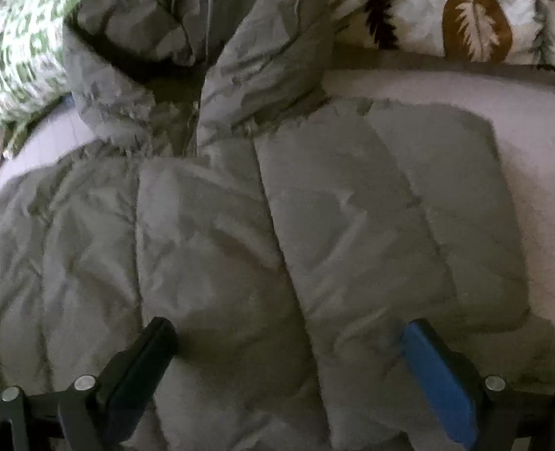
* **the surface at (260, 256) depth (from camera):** 5.2 inches
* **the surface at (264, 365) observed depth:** 4.3 inches
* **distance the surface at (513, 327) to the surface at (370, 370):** 3.1 inches
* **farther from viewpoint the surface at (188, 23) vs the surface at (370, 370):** the surface at (188, 23)
